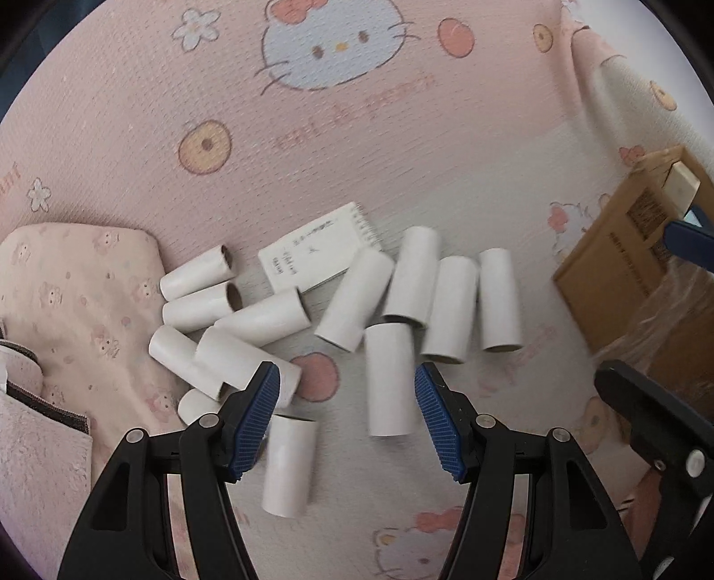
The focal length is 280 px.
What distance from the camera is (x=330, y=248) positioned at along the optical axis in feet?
1.052

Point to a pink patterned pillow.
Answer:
(71,303)

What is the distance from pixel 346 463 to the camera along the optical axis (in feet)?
0.795

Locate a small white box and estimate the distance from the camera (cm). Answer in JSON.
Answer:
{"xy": [319, 254], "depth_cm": 32.0}

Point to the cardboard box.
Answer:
(633, 263)

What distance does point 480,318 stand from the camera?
0.862ft

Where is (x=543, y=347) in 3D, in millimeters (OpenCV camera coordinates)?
(213, 54, 255)

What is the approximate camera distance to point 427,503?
215 millimetres

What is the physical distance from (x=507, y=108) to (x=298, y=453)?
0.548 metres

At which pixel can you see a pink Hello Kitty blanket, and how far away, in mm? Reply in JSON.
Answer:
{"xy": [347, 147], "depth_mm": 300}

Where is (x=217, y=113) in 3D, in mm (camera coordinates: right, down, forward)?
(-153, -208, 227)

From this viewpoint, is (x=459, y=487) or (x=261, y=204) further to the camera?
(x=261, y=204)

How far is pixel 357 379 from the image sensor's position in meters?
0.267

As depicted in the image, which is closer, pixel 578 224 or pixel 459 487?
pixel 459 487

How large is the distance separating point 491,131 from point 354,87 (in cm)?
22.1

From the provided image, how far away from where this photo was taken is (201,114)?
0.716 ft

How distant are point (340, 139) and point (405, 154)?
0.291 feet

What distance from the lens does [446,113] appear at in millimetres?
303

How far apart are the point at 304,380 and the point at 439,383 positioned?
202 millimetres

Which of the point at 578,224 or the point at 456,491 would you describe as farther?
the point at 578,224

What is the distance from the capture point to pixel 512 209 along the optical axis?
318 millimetres
